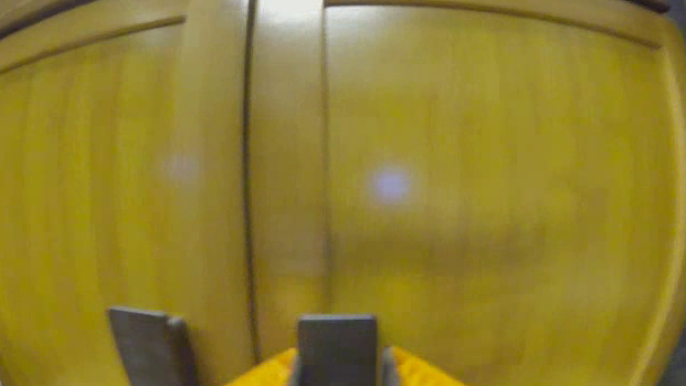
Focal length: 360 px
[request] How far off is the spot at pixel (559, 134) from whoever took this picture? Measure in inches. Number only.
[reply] 6
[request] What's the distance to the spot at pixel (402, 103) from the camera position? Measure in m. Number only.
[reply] 0.15
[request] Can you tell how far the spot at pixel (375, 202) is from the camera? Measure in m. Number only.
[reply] 0.15
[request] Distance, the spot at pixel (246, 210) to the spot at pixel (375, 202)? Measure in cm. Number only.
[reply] 6
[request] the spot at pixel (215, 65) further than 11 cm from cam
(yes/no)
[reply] yes
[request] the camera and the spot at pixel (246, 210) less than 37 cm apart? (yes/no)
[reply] yes
